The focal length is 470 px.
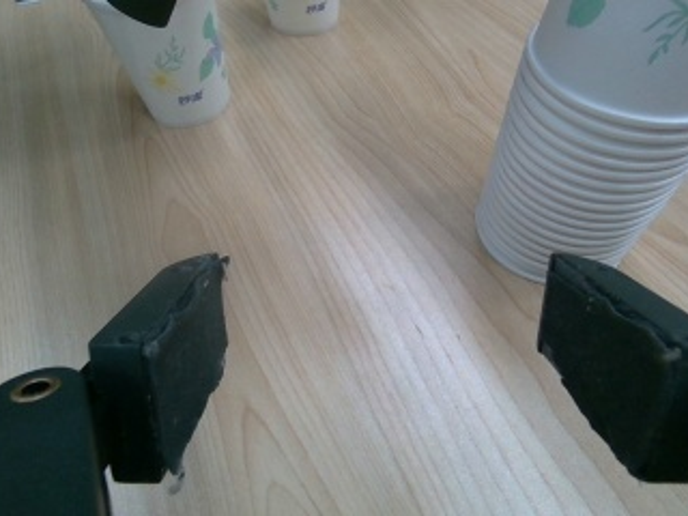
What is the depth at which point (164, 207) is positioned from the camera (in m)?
0.26

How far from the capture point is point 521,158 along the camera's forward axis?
0.590 feet

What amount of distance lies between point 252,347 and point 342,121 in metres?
0.15

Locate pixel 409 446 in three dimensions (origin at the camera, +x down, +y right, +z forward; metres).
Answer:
(0.073, 0.025, 0.180)

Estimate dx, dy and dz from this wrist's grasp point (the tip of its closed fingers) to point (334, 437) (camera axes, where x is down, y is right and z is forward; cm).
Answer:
(6.4, -1.3, 7.1)

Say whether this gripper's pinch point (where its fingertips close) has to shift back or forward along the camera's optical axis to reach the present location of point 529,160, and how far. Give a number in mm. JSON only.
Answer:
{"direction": "forward", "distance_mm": 63}

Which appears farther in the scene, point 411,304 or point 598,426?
point 411,304

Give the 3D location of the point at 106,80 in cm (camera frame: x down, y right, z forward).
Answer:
(-12.4, -16.6, 32.5)

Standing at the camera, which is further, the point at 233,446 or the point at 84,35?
the point at 84,35

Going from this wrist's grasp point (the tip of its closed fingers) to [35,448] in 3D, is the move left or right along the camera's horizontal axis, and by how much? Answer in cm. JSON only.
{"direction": "left", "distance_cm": 4.5}

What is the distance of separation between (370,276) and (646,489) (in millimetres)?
135

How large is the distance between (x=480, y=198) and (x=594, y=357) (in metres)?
0.16

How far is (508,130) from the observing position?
7.31 inches

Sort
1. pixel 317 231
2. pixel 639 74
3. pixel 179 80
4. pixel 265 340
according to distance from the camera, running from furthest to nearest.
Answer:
pixel 179 80, pixel 317 231, pixel 265 340, pixel 639 74

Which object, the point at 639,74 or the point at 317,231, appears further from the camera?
the point at 317,231

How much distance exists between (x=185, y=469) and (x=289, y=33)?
0.30 m

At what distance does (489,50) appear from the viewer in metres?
0.33

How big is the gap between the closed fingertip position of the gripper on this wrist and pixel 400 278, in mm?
113

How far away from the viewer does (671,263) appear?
0.22 metres

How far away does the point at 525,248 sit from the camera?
0.20 m

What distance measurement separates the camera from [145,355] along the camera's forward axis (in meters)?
0.07

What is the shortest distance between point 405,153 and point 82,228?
0.18 m

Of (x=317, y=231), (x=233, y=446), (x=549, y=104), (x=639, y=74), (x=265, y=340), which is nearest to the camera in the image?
(x=639, y=74)

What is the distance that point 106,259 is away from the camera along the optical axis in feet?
0.78

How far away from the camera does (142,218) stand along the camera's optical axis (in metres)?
0.25

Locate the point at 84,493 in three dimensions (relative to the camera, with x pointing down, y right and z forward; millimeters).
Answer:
(24, -27, 48)

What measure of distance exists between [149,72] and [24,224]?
4.25 inches
